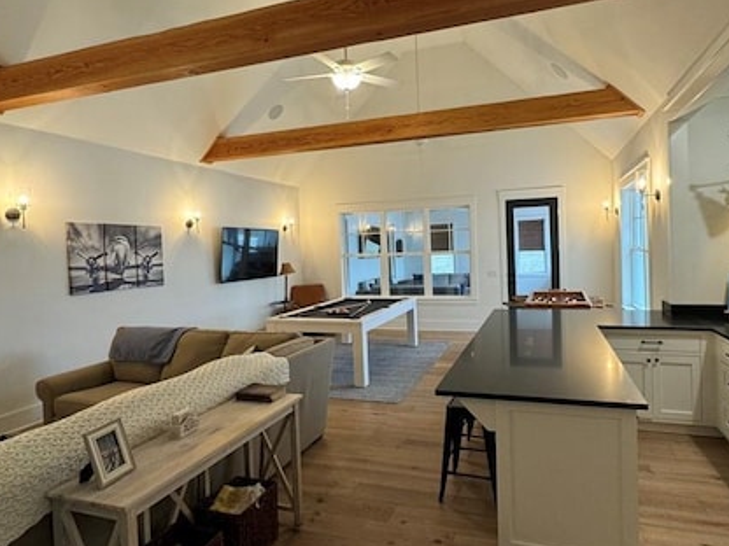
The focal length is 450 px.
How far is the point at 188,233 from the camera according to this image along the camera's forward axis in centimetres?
642

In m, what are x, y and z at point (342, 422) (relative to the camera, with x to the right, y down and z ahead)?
(-0.17, 1.30, 4.02)

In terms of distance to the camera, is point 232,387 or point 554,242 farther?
point 554,242

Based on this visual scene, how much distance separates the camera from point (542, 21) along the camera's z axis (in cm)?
376

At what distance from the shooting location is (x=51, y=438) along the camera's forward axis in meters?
1.70

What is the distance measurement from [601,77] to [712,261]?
6.66 ft

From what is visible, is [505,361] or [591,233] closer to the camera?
[505,361]

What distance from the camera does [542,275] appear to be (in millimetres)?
7595

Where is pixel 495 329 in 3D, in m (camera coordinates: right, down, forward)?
(0.97, 0.41, 3.27)

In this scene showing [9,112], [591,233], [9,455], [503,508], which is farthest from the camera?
[591,233]

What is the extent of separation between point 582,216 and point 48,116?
23.3 feet

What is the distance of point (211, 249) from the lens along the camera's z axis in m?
6.81

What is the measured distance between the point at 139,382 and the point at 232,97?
12.8 ft

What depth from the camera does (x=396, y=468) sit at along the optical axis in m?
3.13

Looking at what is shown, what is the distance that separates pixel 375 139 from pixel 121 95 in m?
2.88

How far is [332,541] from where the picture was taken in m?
2.39

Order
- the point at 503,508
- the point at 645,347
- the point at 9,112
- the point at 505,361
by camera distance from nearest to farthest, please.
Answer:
the point at 503,508 → the point at 505,361 → the point at 645,347 → the point at 9,112

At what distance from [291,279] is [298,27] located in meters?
6.14

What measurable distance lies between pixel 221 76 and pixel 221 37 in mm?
2673

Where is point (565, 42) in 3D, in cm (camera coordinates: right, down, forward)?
(182, -208, 389)

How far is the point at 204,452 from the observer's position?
6.18ft

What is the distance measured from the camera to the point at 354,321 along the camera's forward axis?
5.00 metres

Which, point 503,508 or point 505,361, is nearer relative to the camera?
point 503,508
